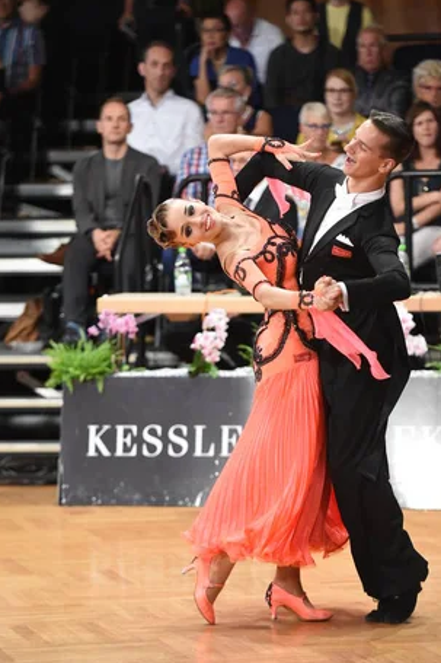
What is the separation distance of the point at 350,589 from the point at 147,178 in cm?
654

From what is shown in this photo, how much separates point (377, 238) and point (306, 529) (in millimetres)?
924

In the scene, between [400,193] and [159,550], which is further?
[400,193]

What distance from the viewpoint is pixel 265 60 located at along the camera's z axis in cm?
2074

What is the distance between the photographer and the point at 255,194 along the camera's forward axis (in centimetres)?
1681

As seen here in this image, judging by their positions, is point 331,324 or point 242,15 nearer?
point 331,324

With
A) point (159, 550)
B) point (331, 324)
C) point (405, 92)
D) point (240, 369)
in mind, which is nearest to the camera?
point (331, 324)

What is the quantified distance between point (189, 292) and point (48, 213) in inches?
216

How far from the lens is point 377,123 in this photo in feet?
32.2

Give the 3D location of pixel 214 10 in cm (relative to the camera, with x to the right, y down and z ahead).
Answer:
(-4, -216, 2209)

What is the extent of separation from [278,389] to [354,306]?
0.72 meters

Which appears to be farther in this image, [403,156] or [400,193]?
[400,193]

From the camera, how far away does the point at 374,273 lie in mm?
10041

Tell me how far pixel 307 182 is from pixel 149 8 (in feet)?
39.5

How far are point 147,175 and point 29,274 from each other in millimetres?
2046

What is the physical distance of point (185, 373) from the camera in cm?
1514

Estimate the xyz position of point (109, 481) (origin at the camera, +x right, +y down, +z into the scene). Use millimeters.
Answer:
(-512, 694, 15173)

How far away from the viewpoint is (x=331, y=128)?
58.4 feet

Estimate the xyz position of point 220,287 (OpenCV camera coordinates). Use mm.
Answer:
(0, -229, 17161)

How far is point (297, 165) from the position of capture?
1039 cm

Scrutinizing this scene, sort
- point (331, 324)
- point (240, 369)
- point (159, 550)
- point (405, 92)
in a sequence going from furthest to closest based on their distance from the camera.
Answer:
point (405, 92) → point (240, 369) → point (159, 550) → point (331, 324)

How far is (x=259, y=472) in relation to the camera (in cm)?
1009

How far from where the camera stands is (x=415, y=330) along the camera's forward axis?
17468mm
